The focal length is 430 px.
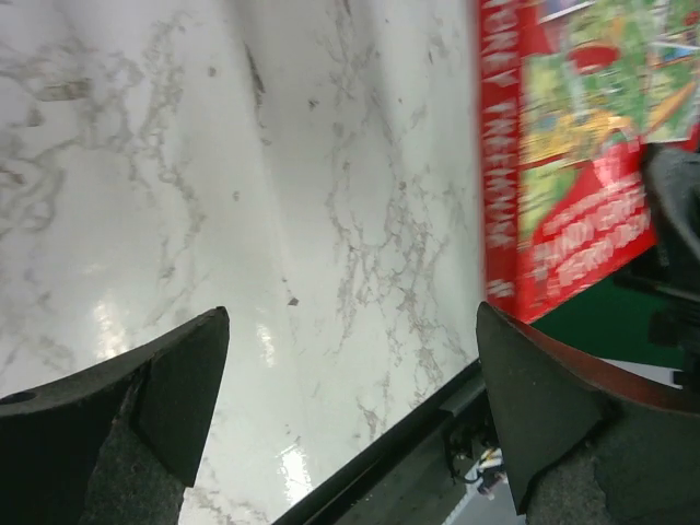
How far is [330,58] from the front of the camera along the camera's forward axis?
346mm

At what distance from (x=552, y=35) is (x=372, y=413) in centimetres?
33.9

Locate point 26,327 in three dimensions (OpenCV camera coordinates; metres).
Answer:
(-0.157, 0.030, 0.202)

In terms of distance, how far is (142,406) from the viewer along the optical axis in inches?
3.55

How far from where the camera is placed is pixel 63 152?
0.694 feet

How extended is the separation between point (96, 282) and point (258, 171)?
0.410 ft

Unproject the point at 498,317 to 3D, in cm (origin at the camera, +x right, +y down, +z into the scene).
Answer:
(4.3, 1.6, 12.8)

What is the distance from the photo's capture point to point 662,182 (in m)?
0.17

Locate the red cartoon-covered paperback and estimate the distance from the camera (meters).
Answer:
[558, 176], 0.142 meters

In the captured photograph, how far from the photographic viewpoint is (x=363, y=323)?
0.38 metres

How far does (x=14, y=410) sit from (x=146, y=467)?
0.04 m

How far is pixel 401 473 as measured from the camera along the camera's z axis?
427mm

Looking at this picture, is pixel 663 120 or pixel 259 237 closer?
pixel 663 120

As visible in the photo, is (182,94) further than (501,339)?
Yes

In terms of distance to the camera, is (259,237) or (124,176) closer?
(124,176)

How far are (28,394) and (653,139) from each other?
217 millimetres

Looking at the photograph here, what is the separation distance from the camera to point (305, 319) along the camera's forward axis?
0.33m

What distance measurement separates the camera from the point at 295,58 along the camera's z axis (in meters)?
0.32
